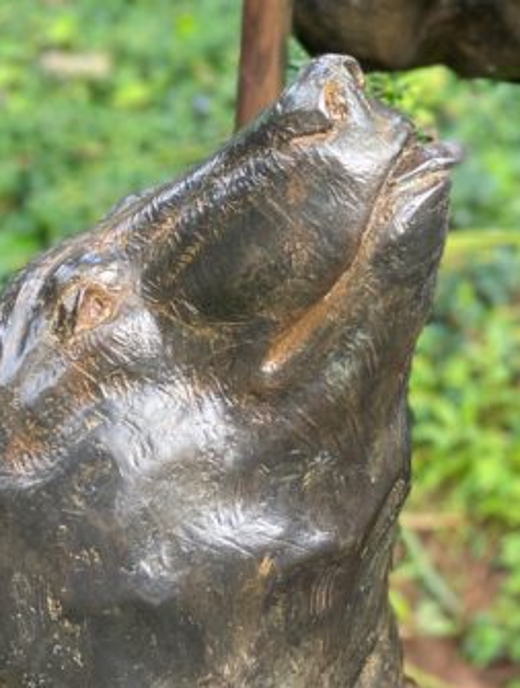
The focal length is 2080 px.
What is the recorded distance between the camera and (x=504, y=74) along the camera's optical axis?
1605mm

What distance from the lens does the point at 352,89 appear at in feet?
3.41

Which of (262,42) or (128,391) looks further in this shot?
(262,42)

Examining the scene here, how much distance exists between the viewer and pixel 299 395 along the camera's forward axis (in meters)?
1.08

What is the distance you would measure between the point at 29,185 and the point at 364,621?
2.82 metres

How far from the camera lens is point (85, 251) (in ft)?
3.61

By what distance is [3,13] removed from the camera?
4.47 meters

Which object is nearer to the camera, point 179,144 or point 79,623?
point 79,623

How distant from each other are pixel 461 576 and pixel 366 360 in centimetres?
215

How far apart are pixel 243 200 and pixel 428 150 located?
4.0 inches

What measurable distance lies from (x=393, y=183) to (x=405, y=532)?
2.22 metres

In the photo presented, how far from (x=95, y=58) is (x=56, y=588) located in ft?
10.9

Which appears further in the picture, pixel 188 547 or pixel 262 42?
pixel 262 42

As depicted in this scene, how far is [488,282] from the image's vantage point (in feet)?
12.0

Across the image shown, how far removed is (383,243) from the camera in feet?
3.46

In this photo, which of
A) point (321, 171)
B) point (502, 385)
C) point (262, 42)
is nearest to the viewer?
point (321, 171)

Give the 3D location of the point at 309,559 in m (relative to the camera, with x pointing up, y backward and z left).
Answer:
(-0.11, -1.09, -0.03)

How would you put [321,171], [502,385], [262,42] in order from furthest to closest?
1. [502,385]
2. [262,42]
3. [321,171]

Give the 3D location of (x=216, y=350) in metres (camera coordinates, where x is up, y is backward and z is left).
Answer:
(0.00, -1.08, 0.02)

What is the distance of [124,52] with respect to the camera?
14.2 feet

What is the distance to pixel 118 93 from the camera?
4.20m

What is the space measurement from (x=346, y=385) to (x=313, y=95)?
0.16 m

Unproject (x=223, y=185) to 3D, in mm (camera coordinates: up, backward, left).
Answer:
(80, -1055, 19)
